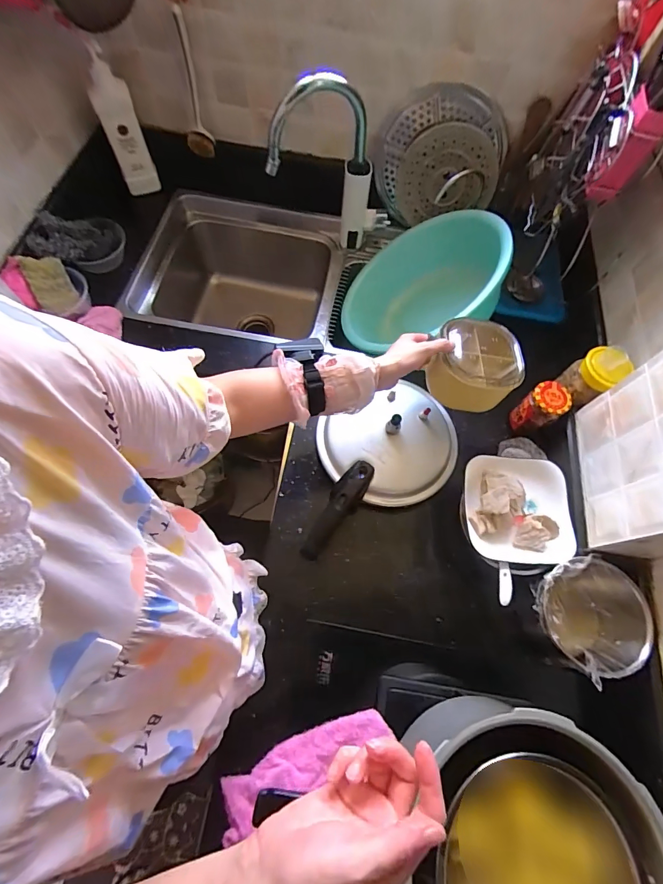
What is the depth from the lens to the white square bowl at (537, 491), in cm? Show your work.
Edges: (462, 510), (569, 510)
Physical span parallel to the image plane ≈ 17.7 cm
Span in the image = 569 - 462 = 107 px
Focal length ≈ 390 px
Depth = focal length * physical span / span in the image = 390 * 17.7 / 107 = 64.5 cm
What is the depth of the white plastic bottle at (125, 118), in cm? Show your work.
Edges: (88, 39), (150, 194)
Physical span parallel to the image plane ≈ 37.3 cm
Span in the image = sqrt((150 - 88)^2 + (194 - 39)^2) = 167 px
Depth = focal length * physical span / span in the image = 390 * 37.3 / 167 = 87.1 cm
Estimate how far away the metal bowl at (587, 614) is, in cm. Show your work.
Edges: (559, 564), (636, 672)
Physical span parallel to the image plane ≈ 20.7 cm
Span in the image = sqrt((636 - 559)^2 + (672 - 564)^2) = 133 px
Depth = focal length * physical span / span in the image = 390 * 20.7 / 133 = 60.7 cm
